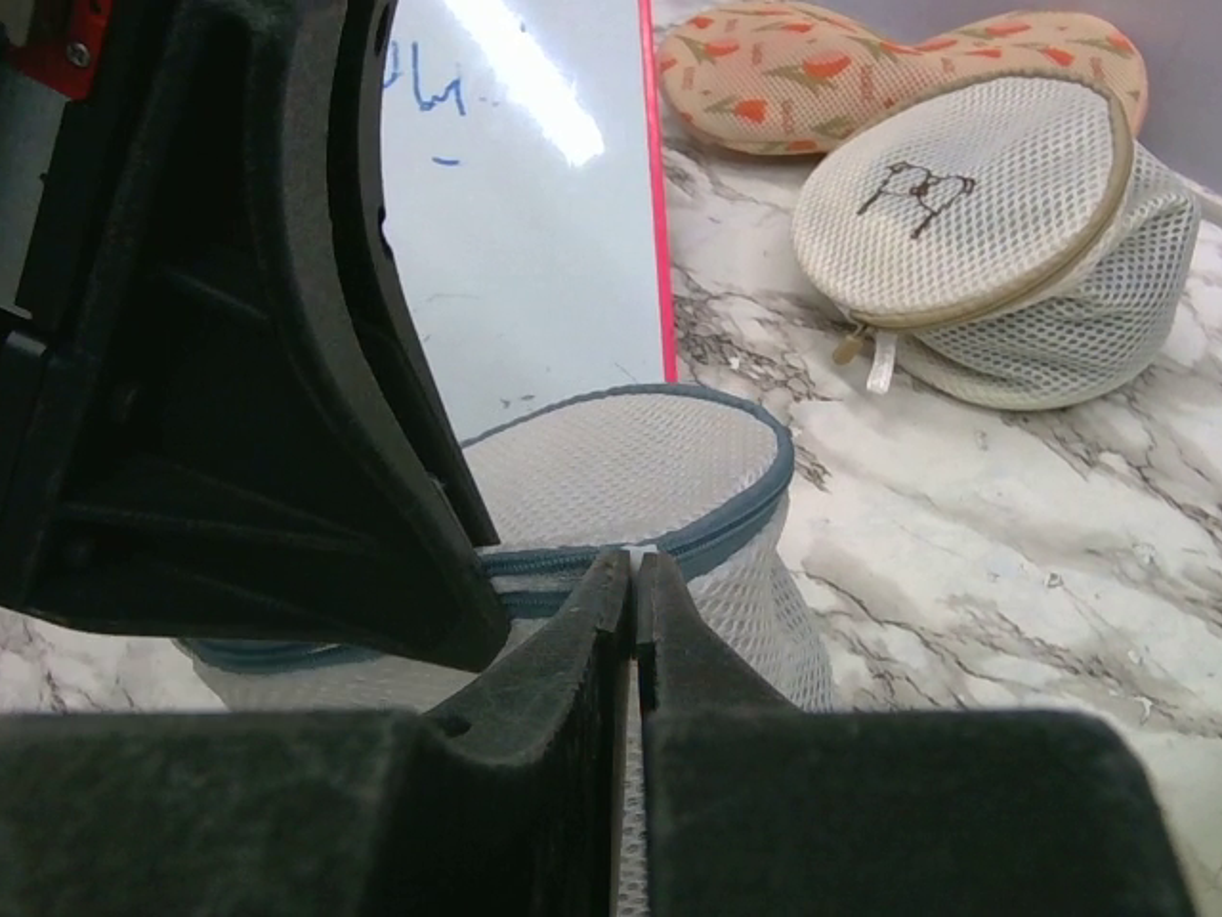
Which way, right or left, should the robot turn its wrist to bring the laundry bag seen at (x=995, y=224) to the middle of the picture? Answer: Right
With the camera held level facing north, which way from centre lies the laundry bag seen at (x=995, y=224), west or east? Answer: East
